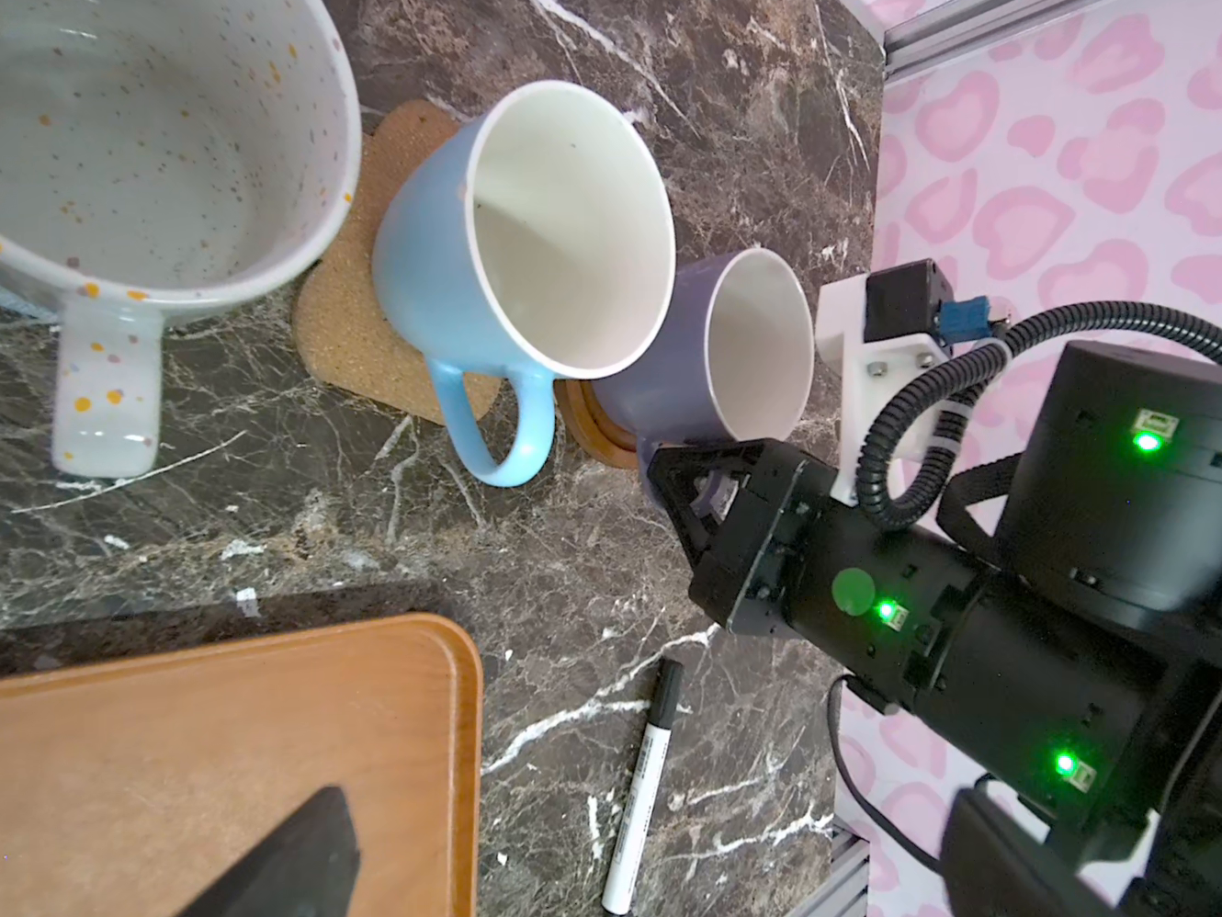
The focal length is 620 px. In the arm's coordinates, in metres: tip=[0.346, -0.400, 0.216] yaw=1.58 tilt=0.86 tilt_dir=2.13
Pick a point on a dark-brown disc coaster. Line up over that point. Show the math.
Dark-brown disc coaster: at (594, 417)
Going straight down, the gripper lands at: (259, 589)
Gap right in the image ≈ 0.158 m
Gap up in the image ≈ 0.064 m
Image right, in the arm's axes = (cos(yaw), sin(yaw)) = (cos(1.58), sin(1.58)) = (-0.009, 1.000)
Image up, in the arm's axes = (-sin(yaw), cos(yaw)) = (-1.000, -0.009)
Move = gap right × image right + gap up × image up = 0.158 × (-0.009, 1.000) + 0.064 × (-1.000, -0.009) = (-0.065, 0.157) m
New position = tip + move = (0.346, -0.400) + (-0.065, 0.157) = (0.281, -0.243) m
Distance to move = √((-0.065)² + 0.157²) = 0.170 m
Lined up before the move (within 0.02 m)? 0.170 ≥ 0.02, so no
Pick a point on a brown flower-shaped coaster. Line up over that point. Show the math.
Brown flower-shaped coaster: at (346, 341)
Going straight down, the gripper lands at: (259, 589)
Gap right in the image ≈ 0.031 m
Gap up in the image ≈ 0.091 m
Image right, in the arm's axes = (cos(yaw), sin(yaw)) = (cos(1.58), sin(1.58)) = (-0.009, 1.000)
Image up, in the arm's axes = (-sin(yaw), cos(yaw)) = (-1.000, -0.009)
Move = gap right × image right + gap up × image up = 0.031 × (-0.009, 1.000) + 0.091 × (-1.000, -0.009) = (-0.091, 0.030) m
New position = tip + move = (0.346, -0.400) + (-0.091, 0.030) = (0.255, -0.370) m
Distance to move = √((-0.091)² + 0.030²) = 0.096 m
Lined up before the move (within 0.02 m)? 0.096 ≥ 0.02, so no
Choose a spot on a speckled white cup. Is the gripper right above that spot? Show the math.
Speckled white cup: at (69, 111)
Going straight down, the gripper lands at: (259, 589)
Gap right in the image ≈ -0.049 m
Gap up in the image ≈ 0.148 m
Image right, in the arm's axes = (cos(yaw), sin(yaw)) = (cos(1.58), sin(1.58)) = (-0.009, 1.000)
Image up, in the arm's axes = (-sin(yaw), cos(yaw)) = (-1.000, -0.009)
Move = gap right × image right + gap up × image up = -0.049 × (-0.009, 1.000) + 0.148 × (-1.000, -0.009) = (-0.148, -0.050) m
New position = tip + move = (0.346, -0.400) + (-0.148, -0.050) = (0.198, -0.450) m
Distance to move = √((-0.148)² + (-0.050)²) = 0.156 m
Lined up (within 0.02 m)? 0.156 ≥ 0.02, so no
